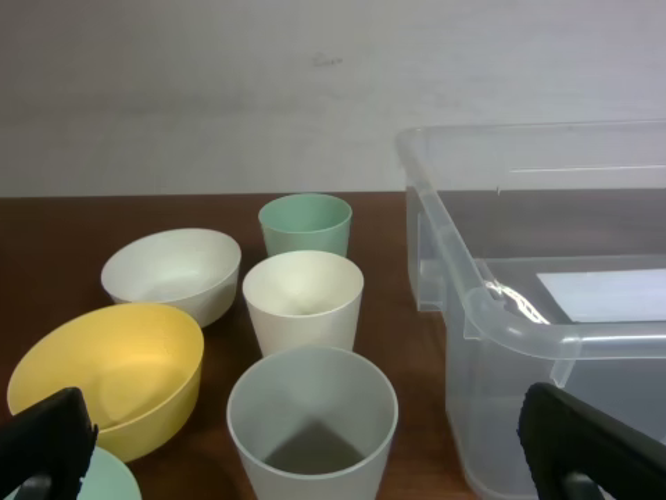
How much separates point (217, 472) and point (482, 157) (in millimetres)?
323

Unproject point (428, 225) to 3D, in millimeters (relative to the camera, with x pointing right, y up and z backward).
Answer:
(59, 15, -284)

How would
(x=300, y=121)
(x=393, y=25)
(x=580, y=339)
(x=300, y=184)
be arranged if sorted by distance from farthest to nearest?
(x=300, y=184)
(x=300, y=121)
(x=393, y=25)
(x=580, y=339)

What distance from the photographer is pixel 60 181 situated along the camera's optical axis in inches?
25.27

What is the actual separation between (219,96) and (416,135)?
0.30 m

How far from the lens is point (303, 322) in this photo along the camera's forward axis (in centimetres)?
26.3

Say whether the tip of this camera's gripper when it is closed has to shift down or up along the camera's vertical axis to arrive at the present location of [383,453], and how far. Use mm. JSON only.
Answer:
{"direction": "down", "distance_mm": 52}

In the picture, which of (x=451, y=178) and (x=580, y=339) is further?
(x=451, y=178)

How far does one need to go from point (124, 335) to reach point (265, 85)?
0.37m

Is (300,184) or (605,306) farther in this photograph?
(300,184)

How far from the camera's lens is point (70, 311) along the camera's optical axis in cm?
41.0

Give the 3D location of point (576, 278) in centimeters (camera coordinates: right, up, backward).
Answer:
(22.6, -2.7, -42.8)

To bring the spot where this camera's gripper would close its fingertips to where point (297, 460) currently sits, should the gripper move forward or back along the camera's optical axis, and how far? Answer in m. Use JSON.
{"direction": "forward", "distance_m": 0.163}

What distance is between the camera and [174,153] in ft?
2.02

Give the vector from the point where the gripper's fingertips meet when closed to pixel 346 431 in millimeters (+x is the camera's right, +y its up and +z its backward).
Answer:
(13, -69, -161)

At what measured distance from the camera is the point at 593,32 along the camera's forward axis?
0.53m

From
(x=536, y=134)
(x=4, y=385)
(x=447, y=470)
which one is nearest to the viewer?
(x=447, y=470)

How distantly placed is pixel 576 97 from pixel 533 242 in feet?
0.78

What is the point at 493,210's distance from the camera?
42.9 cm

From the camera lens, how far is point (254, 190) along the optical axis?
0.64 m

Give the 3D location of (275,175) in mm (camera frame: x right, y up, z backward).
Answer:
(-81, 103, -626)

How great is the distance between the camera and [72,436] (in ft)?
0.28

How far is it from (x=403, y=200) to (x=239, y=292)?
0.27 meters

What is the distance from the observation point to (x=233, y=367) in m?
0.34

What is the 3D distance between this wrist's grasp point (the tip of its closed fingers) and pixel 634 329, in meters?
0.14

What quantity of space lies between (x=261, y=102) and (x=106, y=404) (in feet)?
1.35

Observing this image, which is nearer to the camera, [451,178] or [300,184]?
[451,178]
